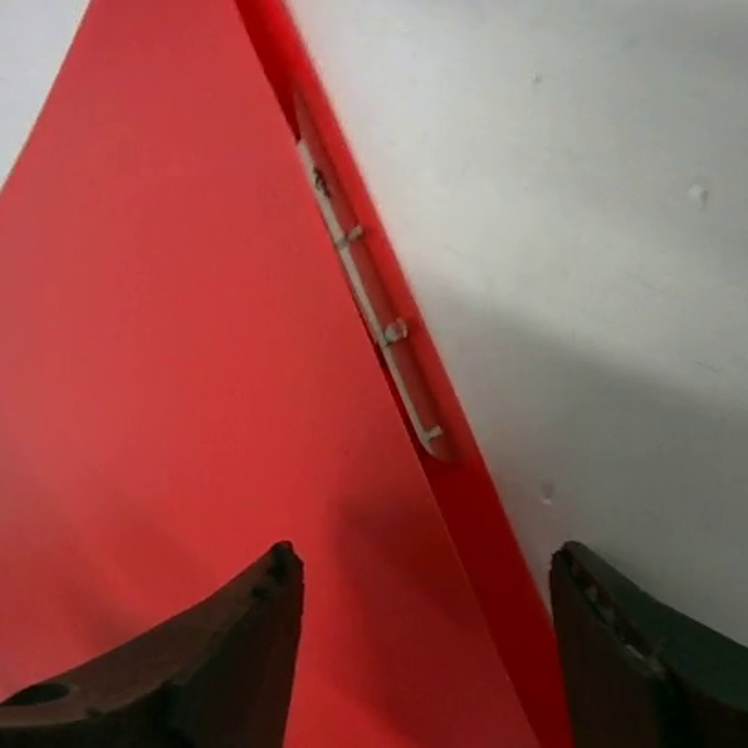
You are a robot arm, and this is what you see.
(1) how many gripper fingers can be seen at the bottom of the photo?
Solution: there are two gripper fingers.
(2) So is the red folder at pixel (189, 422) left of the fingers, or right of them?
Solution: left
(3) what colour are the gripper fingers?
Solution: black or very dark
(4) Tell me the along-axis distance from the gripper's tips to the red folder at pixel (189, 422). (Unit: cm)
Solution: 6.4
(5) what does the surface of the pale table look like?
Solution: it's mostly smooth with a few small bumps or specks on it.
